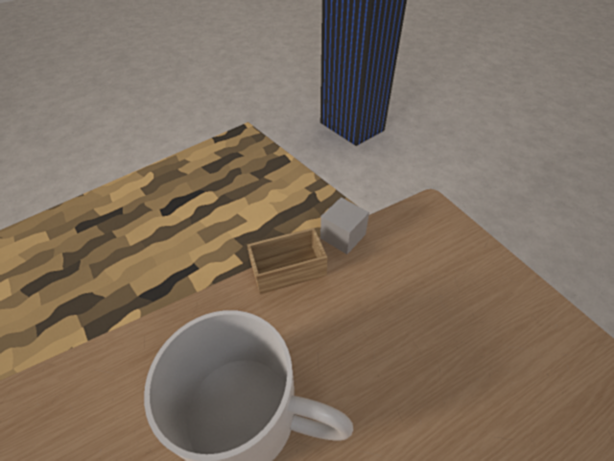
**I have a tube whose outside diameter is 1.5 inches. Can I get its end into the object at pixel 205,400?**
yes

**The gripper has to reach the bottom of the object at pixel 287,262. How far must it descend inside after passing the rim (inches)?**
1.1 inches

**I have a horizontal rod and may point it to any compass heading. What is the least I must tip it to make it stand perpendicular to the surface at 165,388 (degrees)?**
1 degree

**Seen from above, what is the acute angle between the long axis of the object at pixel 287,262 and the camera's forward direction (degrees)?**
73 degrees

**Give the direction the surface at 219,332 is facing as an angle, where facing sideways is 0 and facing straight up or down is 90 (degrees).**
0 degrees

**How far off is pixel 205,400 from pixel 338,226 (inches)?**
7.5 inches

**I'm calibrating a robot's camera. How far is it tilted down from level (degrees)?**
49 degrees

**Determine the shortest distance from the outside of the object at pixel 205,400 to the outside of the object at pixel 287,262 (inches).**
2.4 inches

